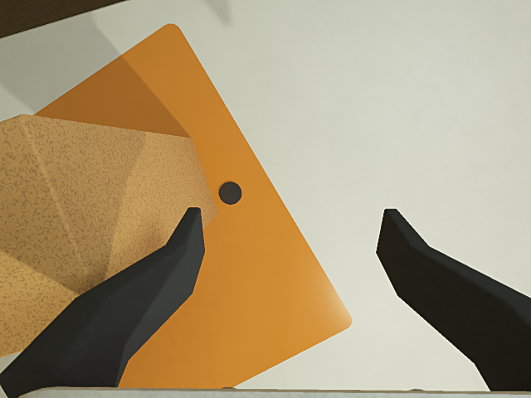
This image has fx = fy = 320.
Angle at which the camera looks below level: 81°
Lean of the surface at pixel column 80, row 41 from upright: 90°
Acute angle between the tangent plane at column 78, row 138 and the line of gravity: 0°
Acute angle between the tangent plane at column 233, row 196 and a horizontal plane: 0°
